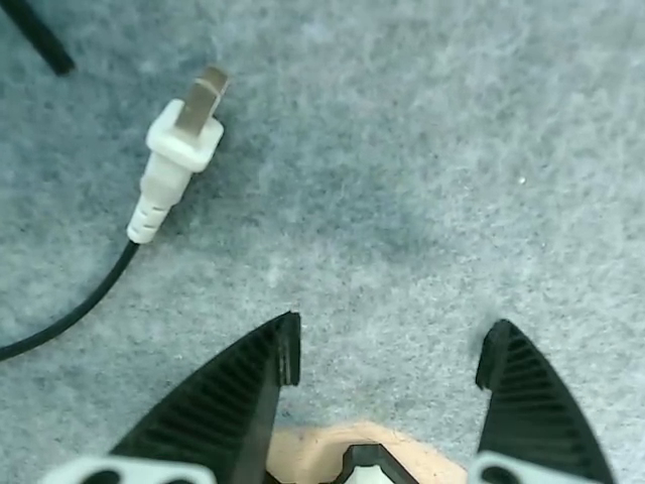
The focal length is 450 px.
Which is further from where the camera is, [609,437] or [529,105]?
[609,437]

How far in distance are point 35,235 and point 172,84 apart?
67mm

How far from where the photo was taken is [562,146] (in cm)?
12.0

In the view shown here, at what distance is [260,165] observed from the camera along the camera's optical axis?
12.5 cm

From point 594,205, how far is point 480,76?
0.050 metres

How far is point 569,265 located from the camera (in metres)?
0.136

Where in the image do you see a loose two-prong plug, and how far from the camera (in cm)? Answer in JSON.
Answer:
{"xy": [180, 151], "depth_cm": 10.3}

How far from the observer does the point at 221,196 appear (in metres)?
0.130

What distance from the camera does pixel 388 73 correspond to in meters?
0.113

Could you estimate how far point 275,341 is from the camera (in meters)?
0.113

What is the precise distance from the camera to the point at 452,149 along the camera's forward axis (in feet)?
0.400

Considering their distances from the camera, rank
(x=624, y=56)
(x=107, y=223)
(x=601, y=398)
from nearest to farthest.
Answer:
(x=624, y=56) → (x=107, y=223) → (x=601, y=398)

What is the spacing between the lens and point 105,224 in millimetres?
136

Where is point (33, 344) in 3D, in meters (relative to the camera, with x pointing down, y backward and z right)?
(0.035, -0.156, -0.103)

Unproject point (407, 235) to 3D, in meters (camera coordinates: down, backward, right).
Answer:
(-0.002, -0.134, 0.022)

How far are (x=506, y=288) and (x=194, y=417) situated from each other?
9.9 cm

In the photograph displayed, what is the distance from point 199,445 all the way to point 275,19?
0.093m

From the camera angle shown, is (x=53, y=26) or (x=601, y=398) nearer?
(x=53, y=26)
